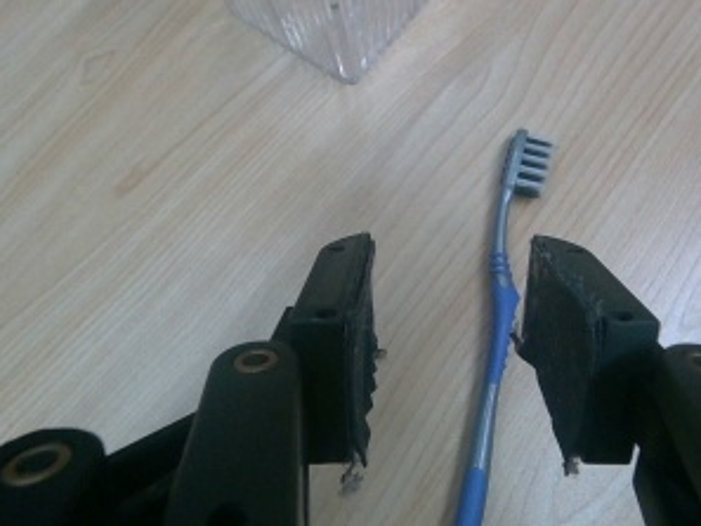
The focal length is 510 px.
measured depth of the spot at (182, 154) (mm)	238
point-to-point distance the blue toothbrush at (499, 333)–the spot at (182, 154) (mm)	159
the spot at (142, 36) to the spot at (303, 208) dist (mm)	124
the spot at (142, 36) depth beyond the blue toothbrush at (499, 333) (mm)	66
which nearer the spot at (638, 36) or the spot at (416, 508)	spot at (416, 508)
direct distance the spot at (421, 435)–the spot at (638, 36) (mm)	203
